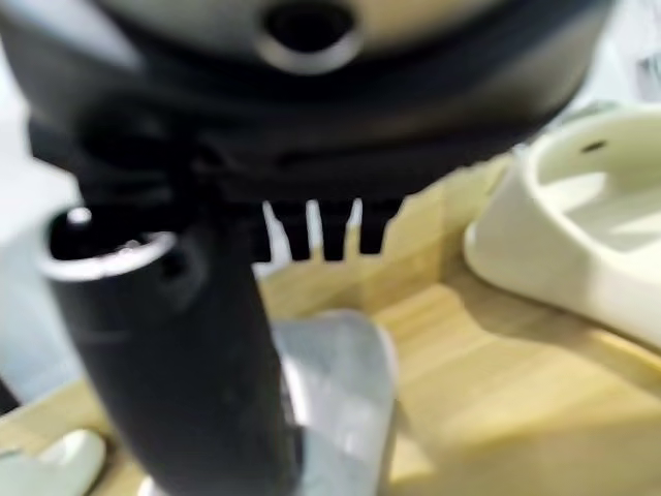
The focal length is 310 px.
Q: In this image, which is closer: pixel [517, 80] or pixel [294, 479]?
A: Pixel [517, 80].
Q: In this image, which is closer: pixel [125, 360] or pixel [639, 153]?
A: Pixel [125, 360].
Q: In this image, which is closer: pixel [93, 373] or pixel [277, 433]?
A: Pixel [93, 373].
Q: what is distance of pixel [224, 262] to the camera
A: Approximately 68 mm.
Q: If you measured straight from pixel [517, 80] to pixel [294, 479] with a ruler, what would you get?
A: Approximately 127 mm.
